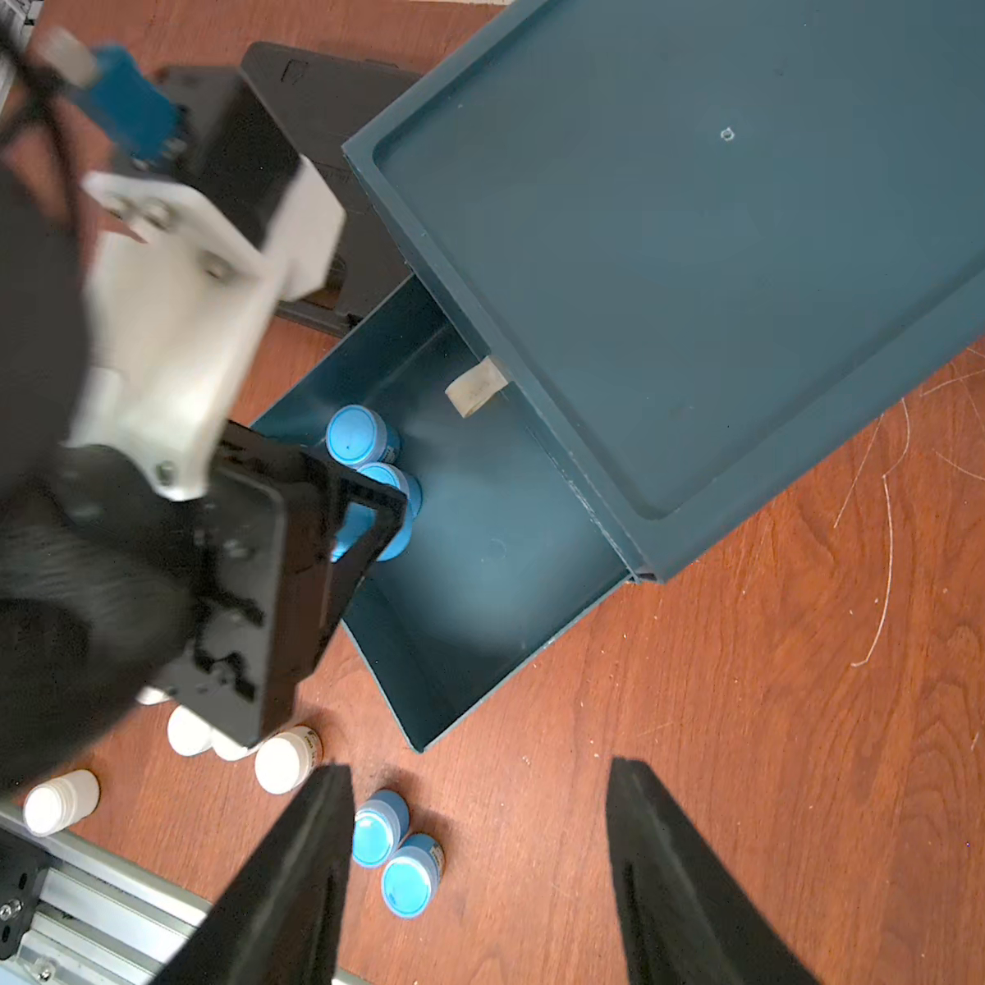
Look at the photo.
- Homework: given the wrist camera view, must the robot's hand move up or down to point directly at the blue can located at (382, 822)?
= down
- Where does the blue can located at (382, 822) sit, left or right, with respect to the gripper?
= left
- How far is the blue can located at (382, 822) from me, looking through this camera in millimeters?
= 353
